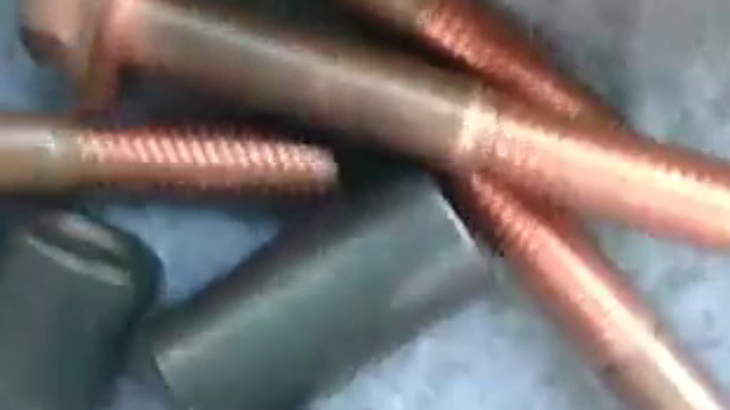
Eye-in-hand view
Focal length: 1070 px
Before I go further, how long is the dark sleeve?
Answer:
3.6 cm
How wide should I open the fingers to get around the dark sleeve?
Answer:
1.7 cm
